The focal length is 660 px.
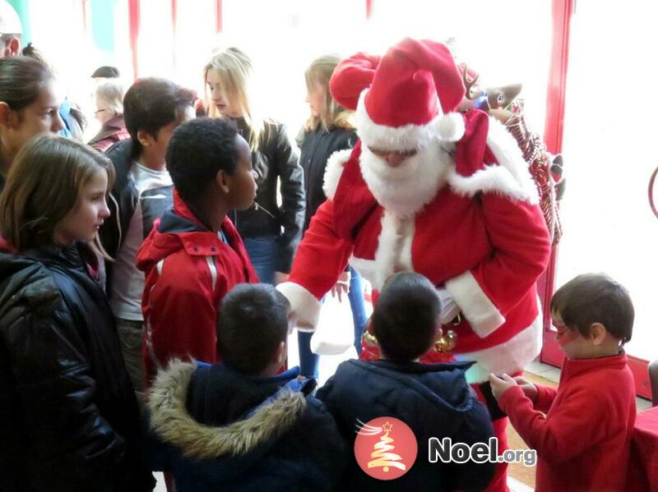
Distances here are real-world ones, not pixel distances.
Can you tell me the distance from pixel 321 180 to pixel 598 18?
1.40 metres

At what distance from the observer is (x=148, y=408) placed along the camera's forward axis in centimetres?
129

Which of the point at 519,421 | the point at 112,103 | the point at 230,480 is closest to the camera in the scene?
the point at 230,480

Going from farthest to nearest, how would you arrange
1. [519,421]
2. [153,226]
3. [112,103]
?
[112,103]
[153,226]
[519,421]

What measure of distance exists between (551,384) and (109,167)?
7.64 ft

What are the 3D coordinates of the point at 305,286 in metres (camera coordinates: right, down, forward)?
(-0.06, 0.10, 1.65)

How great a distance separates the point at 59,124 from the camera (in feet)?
5.85

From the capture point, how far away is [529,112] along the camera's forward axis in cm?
317

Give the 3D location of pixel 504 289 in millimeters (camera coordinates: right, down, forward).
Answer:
(386, 96, 1451)

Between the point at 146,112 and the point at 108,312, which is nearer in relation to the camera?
the point at 108,312

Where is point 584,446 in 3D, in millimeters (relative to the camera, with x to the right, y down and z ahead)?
(523, 411, 1350)

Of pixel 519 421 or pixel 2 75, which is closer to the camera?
pixel 519 421

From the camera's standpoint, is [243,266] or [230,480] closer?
[230,480]

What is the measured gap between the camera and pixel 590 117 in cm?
296

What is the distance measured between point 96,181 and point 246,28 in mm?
4439

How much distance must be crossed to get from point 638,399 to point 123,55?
18.4 ft

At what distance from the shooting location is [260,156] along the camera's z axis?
2.42 metres

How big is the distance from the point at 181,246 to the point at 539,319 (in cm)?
88

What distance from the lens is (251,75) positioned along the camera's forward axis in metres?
2.38

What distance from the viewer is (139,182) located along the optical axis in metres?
1.85

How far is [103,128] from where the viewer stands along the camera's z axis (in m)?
2.47

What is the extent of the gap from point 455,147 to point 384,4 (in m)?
2.81

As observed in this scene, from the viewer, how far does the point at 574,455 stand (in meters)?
1.39
